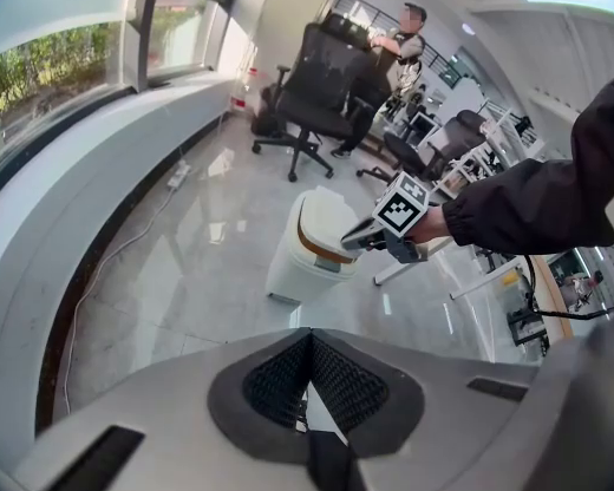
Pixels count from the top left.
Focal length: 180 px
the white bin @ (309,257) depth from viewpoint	0.412 metres
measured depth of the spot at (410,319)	0.941 metres
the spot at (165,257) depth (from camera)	0.601 metres
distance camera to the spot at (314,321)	0.728 metres
